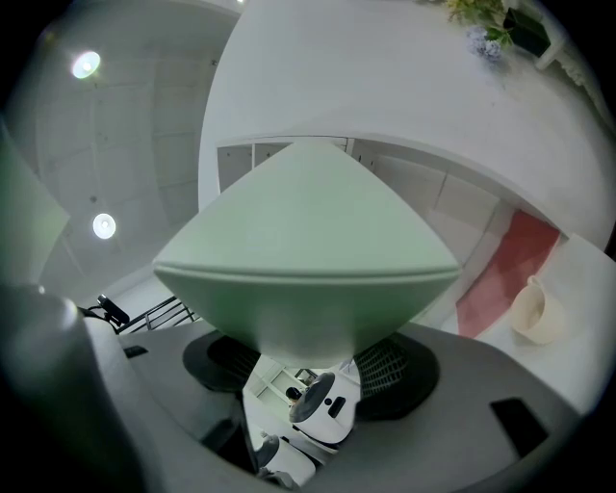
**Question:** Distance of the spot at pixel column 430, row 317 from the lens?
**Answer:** Depth: 47.5 cm.

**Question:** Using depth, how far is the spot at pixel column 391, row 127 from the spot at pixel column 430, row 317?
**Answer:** 72.2 cm

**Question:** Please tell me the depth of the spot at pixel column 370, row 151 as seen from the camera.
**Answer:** 33.7 cm from the camera.

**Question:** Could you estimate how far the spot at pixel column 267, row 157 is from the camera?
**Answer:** Its depth is about 44.1 cm.

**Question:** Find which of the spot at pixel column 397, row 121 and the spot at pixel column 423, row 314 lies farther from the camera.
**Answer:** It's the spot at pixel column 423, row 314.

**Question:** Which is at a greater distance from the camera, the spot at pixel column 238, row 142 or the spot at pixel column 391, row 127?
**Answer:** The spot at pixel column 238, row 142 lies farther out.

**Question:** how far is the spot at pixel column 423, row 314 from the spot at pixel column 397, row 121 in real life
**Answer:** I'd say 71.9 cm.

